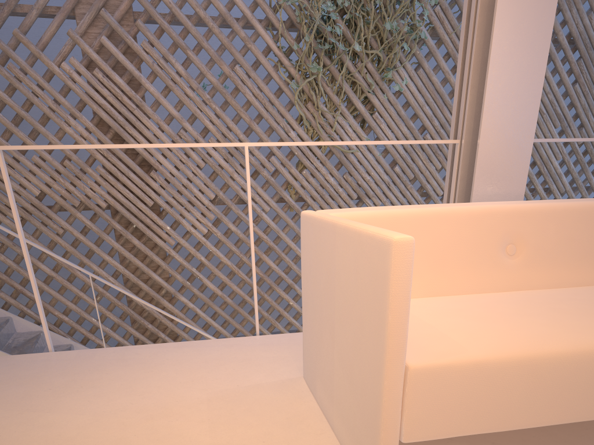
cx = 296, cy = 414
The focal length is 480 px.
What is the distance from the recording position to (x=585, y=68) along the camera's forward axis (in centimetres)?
278

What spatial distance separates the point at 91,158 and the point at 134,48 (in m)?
0.51

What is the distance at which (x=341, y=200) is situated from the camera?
2684 mm

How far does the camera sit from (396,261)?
51cm

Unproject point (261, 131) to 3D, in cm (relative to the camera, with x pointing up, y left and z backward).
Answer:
(143, 18, -242)

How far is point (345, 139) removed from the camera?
255cm

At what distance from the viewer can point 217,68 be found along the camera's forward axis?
11.3ft

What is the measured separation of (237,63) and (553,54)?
5.92 feet

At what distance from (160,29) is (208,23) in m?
0.22

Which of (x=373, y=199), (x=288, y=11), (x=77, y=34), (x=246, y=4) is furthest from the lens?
(x=246, y=4)

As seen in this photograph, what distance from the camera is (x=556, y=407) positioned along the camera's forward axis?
63cm

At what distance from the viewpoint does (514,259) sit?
0.91 m

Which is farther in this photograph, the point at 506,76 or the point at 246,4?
the point at 246,4

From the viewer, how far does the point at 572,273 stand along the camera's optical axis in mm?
926

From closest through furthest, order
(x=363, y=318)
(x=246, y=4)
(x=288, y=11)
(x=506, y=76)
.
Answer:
1. (x=363, y=318)
2. (x=506, y=76)
3. (x=288, y=11)
4. (x=246, y=4)

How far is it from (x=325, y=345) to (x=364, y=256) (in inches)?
10.4

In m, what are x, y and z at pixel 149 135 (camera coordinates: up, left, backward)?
(1.33, 0.70, -2.28)

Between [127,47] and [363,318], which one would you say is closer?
[363,318]

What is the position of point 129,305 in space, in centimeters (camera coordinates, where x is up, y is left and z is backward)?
(60, 93, -264)

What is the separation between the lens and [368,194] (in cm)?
272

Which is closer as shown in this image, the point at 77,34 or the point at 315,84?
the point at 77,34

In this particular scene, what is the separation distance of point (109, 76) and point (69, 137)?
1608mm

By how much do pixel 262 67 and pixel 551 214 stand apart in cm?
347
